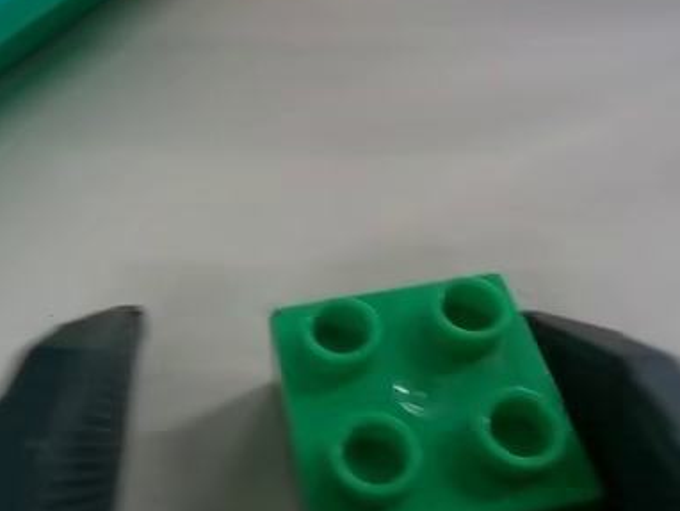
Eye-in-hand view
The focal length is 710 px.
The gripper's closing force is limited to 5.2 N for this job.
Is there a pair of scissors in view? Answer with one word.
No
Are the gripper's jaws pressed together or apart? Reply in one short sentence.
The gripper's jaws are apart.
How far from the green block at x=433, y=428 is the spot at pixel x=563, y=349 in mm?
21
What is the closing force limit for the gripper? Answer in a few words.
5.2 N
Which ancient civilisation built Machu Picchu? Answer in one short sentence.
Machu Picchu was built by the Inca.
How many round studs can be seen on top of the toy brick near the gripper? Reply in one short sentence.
There are four round studs on top of the brick.
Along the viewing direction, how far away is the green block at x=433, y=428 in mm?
79
